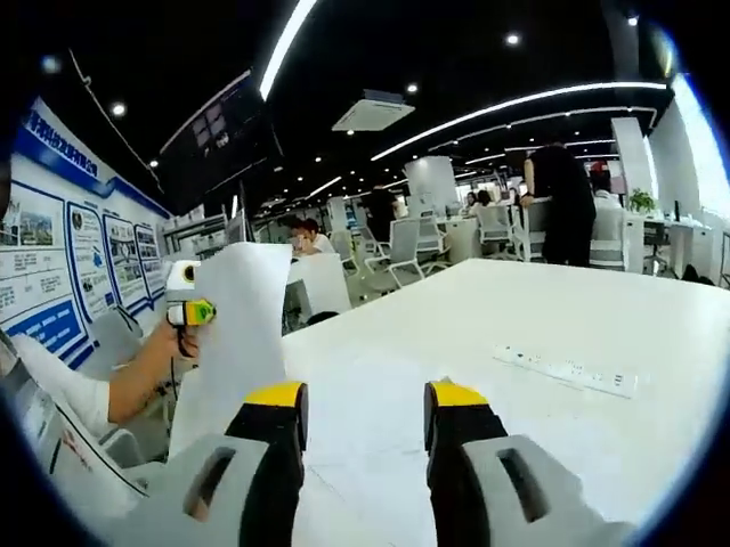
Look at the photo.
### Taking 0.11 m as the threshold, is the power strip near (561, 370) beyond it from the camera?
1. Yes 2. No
1

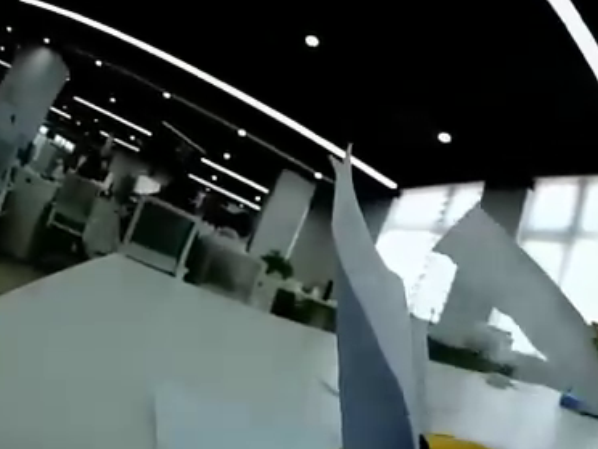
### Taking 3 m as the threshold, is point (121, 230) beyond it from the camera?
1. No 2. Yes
1

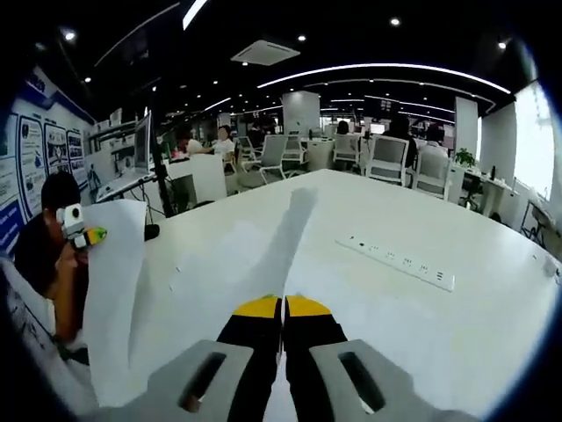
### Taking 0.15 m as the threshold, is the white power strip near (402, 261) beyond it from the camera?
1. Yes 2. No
1

